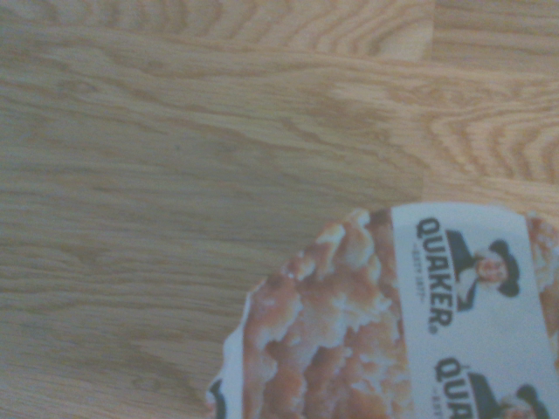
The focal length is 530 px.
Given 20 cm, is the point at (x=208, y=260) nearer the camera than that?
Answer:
yes
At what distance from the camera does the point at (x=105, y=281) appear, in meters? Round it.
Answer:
0.16 m
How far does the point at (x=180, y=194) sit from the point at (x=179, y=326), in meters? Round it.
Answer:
0.04 m
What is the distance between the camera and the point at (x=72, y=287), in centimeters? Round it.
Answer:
16 cm
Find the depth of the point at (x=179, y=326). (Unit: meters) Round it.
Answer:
0.16 m
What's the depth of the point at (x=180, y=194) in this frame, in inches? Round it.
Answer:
7 in
